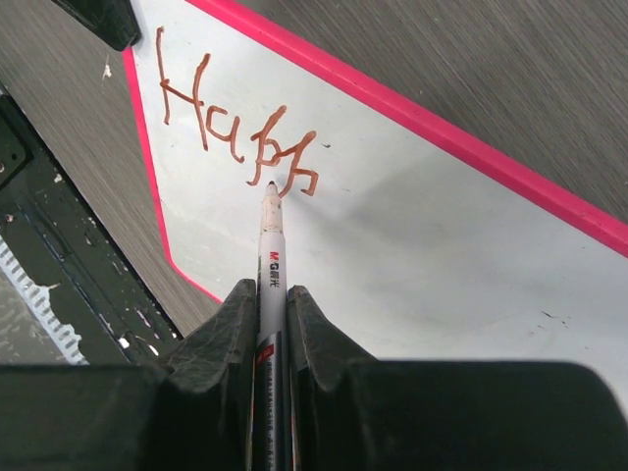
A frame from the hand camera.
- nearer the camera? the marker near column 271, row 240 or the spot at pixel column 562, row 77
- The marker near column 271, row 240.
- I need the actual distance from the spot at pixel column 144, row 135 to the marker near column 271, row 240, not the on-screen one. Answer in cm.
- ~10.9 centimetres.
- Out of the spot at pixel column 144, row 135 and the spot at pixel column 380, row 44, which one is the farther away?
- The spot at pixel column 380, row 44.
